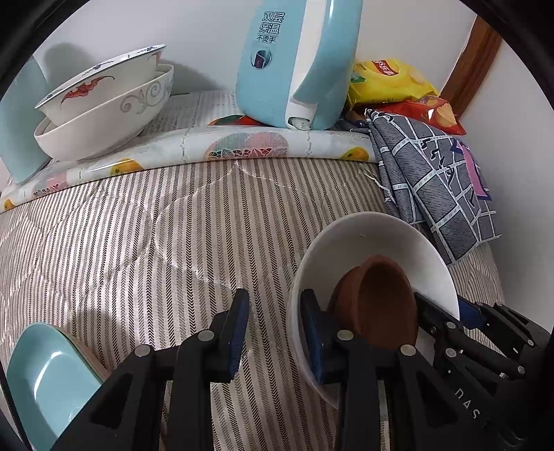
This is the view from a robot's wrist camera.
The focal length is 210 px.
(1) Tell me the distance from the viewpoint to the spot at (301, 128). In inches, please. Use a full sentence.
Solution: The distance from the camera to the spot at (301, 128) is 8 in.
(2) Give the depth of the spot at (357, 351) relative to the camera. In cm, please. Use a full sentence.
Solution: Seen from the camera, the spot at (357, 351) lies at a depth of 7 cm.
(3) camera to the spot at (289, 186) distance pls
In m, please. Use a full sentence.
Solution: The estimated depth of the spot at (289, 186) from the camera is 0.20 m.
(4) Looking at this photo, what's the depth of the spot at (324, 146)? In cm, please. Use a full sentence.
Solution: The camera is separated from the spot at (324, 146) by 20 cm.
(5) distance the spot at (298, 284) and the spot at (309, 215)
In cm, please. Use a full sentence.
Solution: A string stretched from the spot at (298, 284) to the spot at (309, 215) would measure 10 cm.
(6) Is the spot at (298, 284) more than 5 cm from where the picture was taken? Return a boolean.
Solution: True
